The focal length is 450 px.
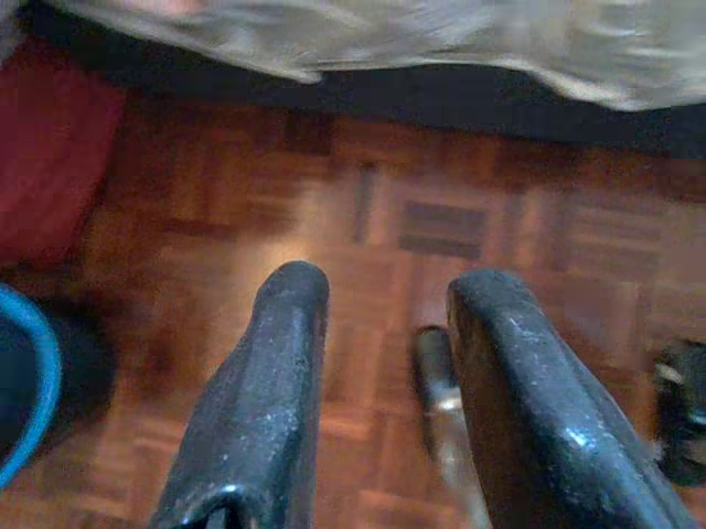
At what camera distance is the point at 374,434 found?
0.681 m

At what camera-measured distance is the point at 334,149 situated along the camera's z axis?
0.696 metres

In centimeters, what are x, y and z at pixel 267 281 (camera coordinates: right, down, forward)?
(-1.9, 0.3, 9.1)

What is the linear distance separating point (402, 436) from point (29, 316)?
531mm

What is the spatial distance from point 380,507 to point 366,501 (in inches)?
0.86

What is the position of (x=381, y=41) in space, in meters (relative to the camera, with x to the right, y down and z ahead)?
(0.021, -0.203, 0.399)

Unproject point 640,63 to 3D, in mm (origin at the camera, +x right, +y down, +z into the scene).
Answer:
(238, -171, 371)

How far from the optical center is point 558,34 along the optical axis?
1.202 feet

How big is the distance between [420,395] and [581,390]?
0.594m

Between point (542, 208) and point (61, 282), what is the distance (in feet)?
2.720

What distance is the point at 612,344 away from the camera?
0.660m

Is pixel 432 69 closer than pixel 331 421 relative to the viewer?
Yes

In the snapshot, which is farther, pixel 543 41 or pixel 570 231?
pixel 570 231

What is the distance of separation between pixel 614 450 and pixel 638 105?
467 mm

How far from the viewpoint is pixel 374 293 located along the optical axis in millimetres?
686

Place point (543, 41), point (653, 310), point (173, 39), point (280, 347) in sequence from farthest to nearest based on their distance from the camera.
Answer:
1. point (653, 310)
2. point (173, 39)
3. point (543, 41)
4. point (280, 347)

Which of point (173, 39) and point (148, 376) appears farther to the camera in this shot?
point (148, 376)

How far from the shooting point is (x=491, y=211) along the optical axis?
675mm

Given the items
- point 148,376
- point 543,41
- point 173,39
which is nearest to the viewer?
point 543,41

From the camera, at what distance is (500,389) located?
68 millimetres

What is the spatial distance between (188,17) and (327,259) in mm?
383

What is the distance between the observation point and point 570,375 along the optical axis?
0.063 meters

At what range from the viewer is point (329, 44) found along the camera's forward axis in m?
0.413
